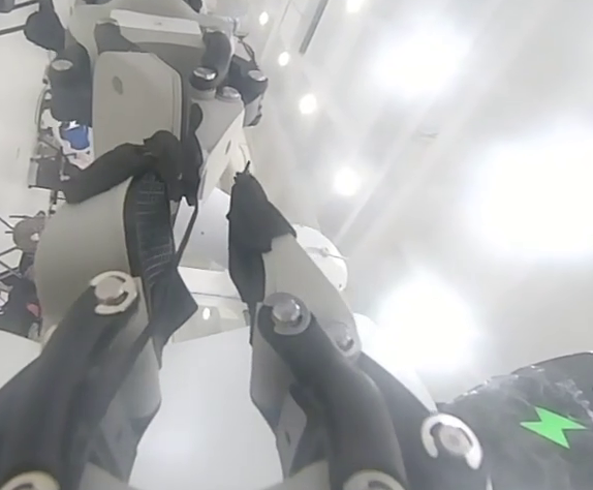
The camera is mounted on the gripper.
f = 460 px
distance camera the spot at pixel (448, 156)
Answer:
approx. 467.6 cm
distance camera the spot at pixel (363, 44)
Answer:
approx. 564.3 cm
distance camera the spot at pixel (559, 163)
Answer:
approx. 392.2 cm
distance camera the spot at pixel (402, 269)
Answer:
approx. 505.5 cm
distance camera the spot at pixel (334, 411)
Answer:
approx. 7.9 cm
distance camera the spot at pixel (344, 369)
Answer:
approx. 8.7 cm
